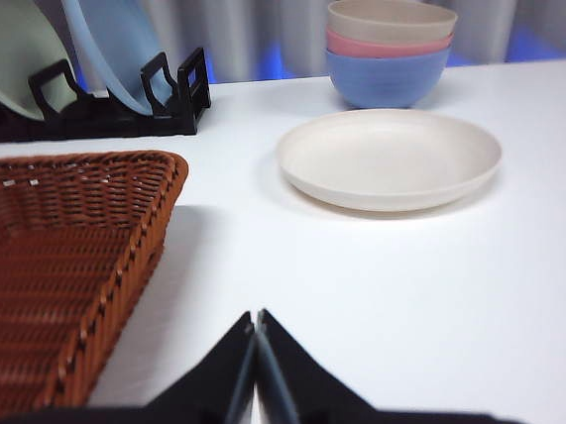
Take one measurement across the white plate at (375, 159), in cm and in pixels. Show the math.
Actual size ≈ 18.9 cm
Edges: (279, 160), (499, 160)
Size in pixels = 499 − 279 = 220 px
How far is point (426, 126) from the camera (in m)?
0.470
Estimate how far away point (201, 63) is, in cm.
61.7
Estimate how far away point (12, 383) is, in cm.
25.4
